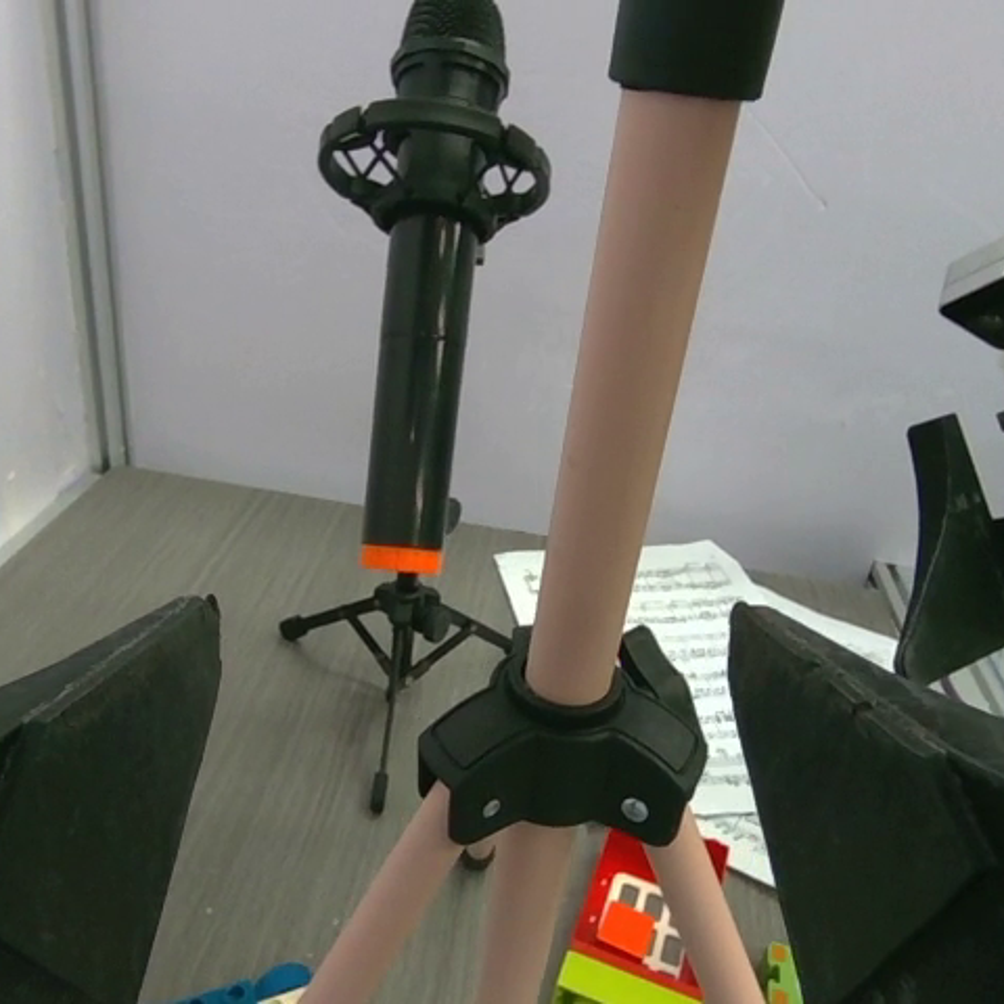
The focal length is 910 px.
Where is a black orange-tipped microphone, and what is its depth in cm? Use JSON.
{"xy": [429, 162], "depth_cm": 34.8}
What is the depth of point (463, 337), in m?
0.37
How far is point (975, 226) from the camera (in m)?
0.68
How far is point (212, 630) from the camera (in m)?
0.15
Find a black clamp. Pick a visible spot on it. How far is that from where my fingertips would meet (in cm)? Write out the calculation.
Where the fingertips would meet: at (471, 616), depth ≈ 14.9 cm
Black clamp: at (540, 762), depth ≈ 19.3 cm
Ahead = object depth - fingertip depth = 19.3 - 14.9 = 4.4 cm
Right of the fingertips ≈ 1.4 cm
Down from the fingertips ≈ 3.7 cm
Distance = sqrt(ahead^2 + right^2 + down^2) = sqrt(4.4^2 + 1.4^2 + 3.7^2) = 5.9 cm
